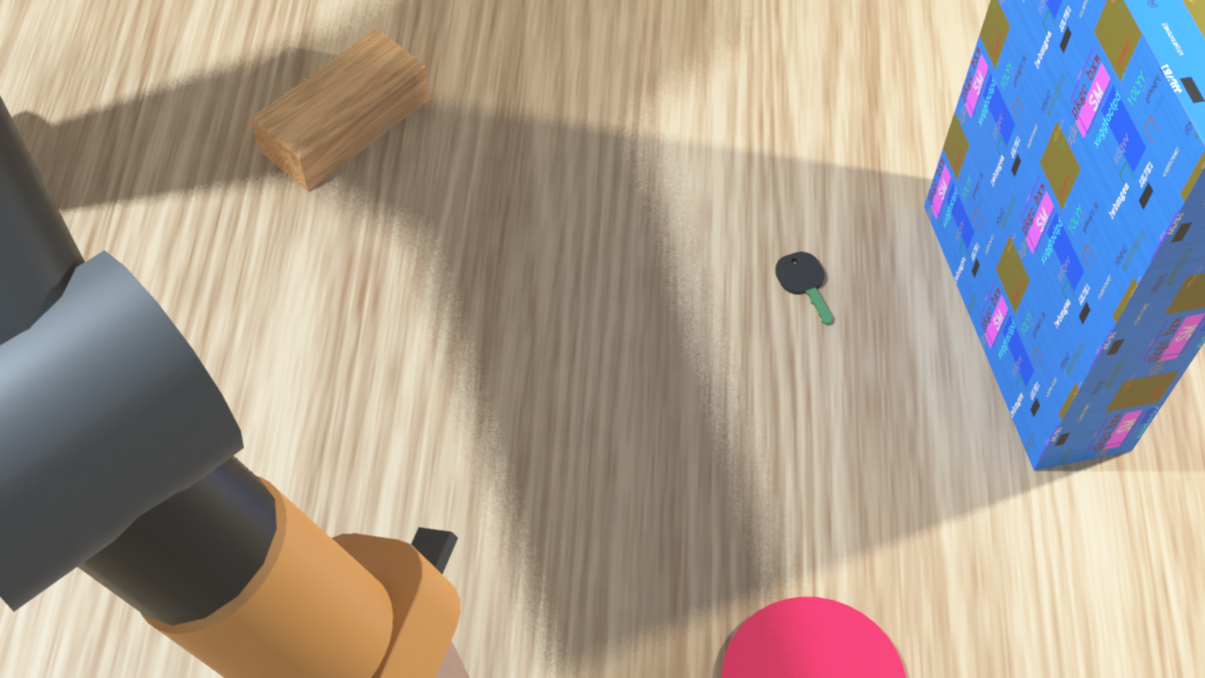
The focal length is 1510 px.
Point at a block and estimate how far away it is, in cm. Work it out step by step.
Pixel: (341, 108)
Opposite edges: (271, 160), (411, 55)
Apparent size = sqrt((411 - 271)^2 + (160 - 55)^2) = 175 px
Real size: about 11.2 cm
Depth = focal length * real size / apparent size = 1510 * 11.2 / 175 = 96.6 cm
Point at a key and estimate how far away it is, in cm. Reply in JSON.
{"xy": [803, 280], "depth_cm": 92.1}
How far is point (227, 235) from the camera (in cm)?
93.6
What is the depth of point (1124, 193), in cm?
69.5
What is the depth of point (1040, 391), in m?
0.828
